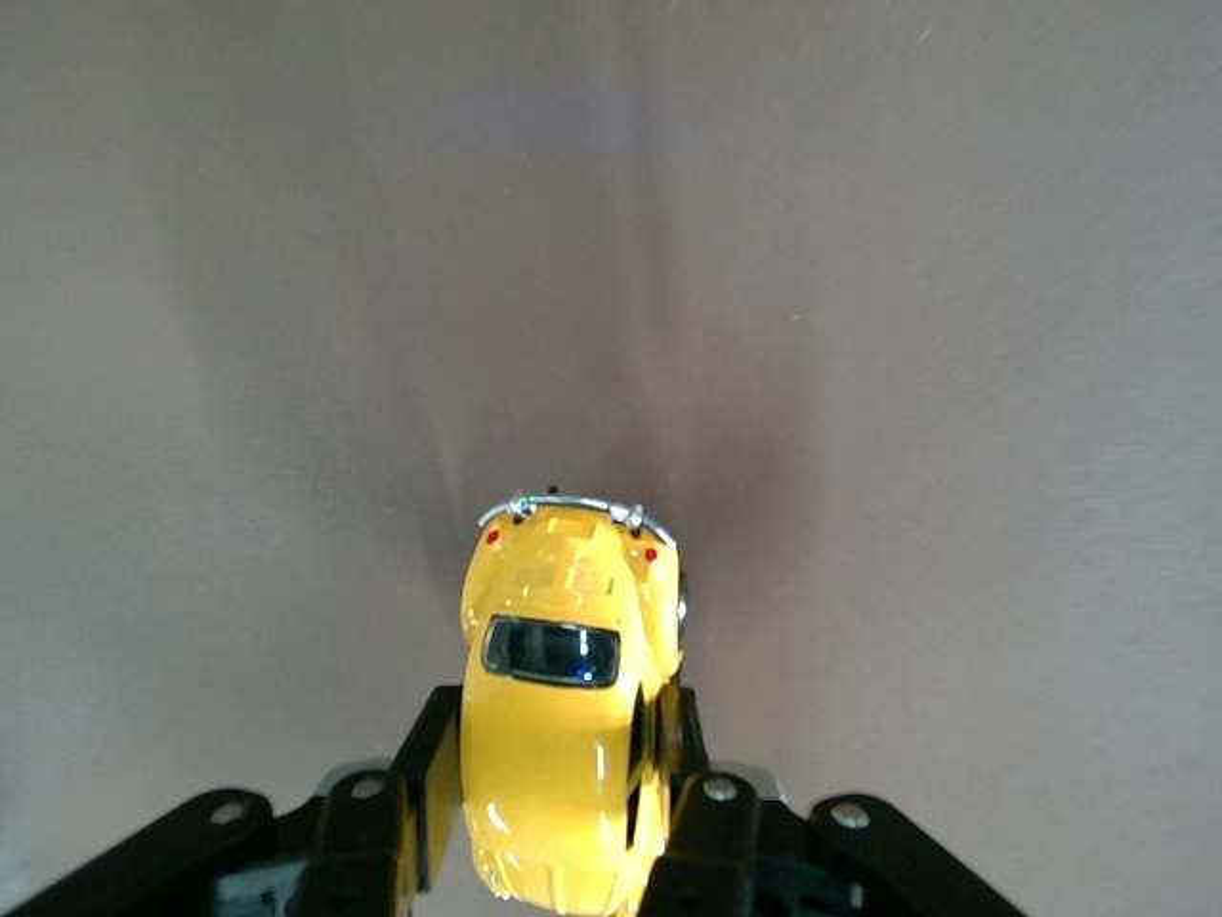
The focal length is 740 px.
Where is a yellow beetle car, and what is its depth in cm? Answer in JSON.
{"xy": [575, 606], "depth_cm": 13.8}
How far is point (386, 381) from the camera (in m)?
0.177
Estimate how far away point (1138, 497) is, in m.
0.139
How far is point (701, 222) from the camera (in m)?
0.145
